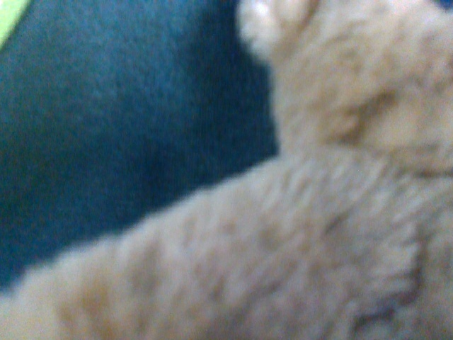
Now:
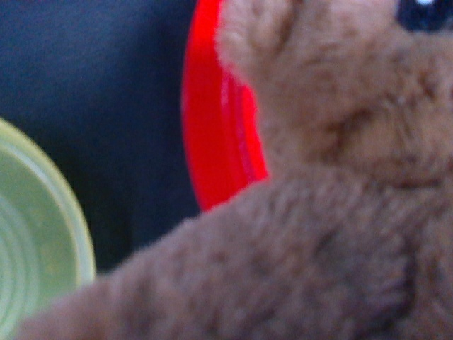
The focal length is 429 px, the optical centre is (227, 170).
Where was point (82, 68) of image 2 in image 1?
out of view
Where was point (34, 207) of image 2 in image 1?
out of view
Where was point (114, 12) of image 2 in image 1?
out of view
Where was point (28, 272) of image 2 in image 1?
out of view
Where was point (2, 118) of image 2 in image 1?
out of view
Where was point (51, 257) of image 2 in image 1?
out of view
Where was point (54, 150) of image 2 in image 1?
out of view
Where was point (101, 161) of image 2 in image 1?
out of view
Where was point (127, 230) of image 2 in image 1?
out of view
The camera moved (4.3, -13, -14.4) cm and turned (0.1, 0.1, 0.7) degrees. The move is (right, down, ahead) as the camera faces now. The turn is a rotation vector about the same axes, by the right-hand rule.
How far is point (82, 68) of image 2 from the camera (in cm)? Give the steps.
Same point in image 1: out of view, so can't triangulate
Estimated depth ≈ 23.0 cm
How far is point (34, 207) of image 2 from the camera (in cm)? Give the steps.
Same point in image 1: out of view, so can't triangulate
Estimated depth ≈ 23.1 cm
